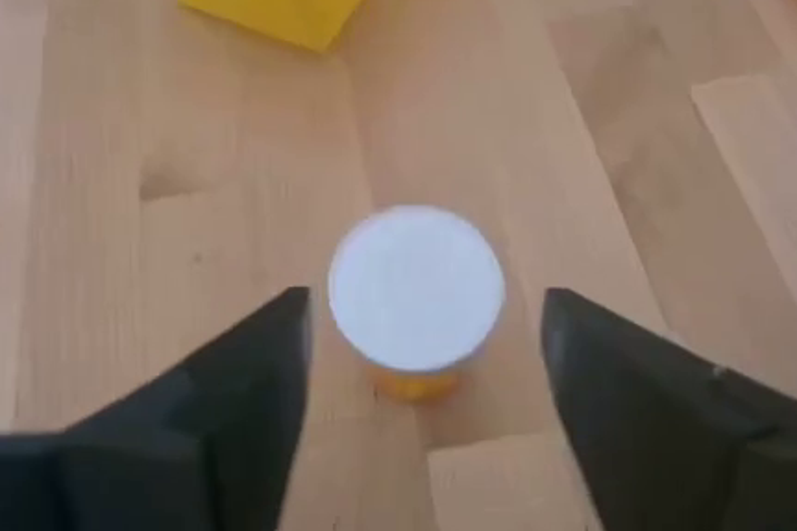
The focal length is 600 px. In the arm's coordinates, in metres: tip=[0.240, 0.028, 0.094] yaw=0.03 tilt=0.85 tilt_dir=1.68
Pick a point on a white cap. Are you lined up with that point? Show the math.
White cap: pixel (416, 285)
Going straight down, the gripper lands at: (425, 386)
Error right in the picture ≈ -0.001 m
Error up in the picture ≈ 0.027 m
Picture right, in the arm's axes = (cos(yaw), sin(yaw)) = (cos(0.03), sin(0.03)) = (1.000, 0.030)
Picture up, in the arm's axes = (-sin(yaw), cos(yaw)) = (-0.030, 1.000)
Move = error right × picture right + error up × picture up = -0.001 × (1.000, 0.030) + 0.027 × (-0.030, 1.000) = (-0.002, 0.027) m
Target = tip + move = (0.240, 0.028) + (-0.002, 0.027) = (0.238, 0.055) m
Distance to move = √((-0.002)² + 0.027²) = 0.027 m
Lined up (within 0.02 m)? 0.027 ≥ 0.02, so no
